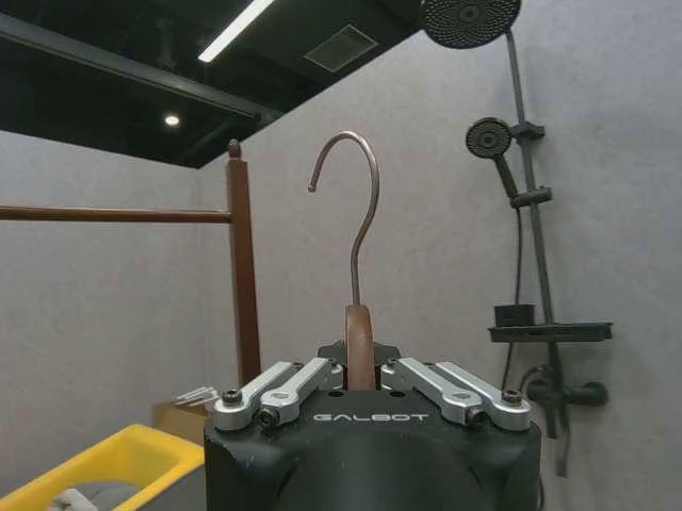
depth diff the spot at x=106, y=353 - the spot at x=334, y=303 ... 0.37 m
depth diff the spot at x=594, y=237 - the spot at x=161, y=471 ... -0.52 m
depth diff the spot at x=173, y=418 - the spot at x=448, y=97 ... 0.76 m
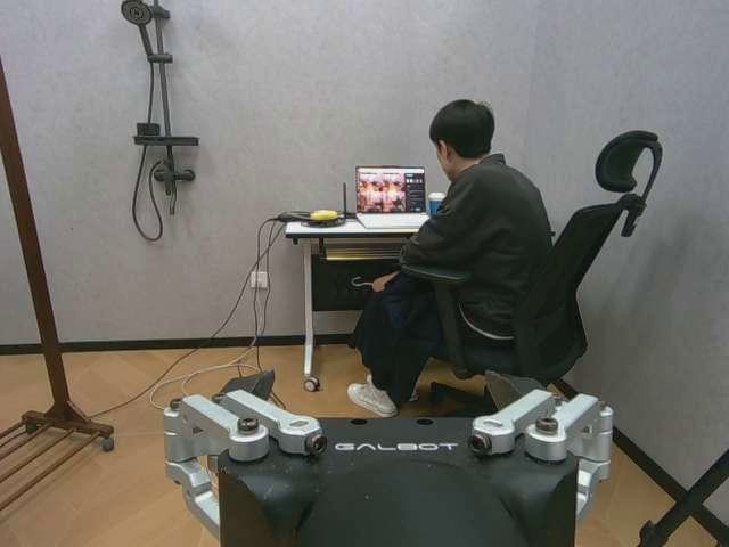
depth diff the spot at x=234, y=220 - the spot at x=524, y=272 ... 0.92 m
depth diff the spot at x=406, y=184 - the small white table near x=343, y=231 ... 0.31 m
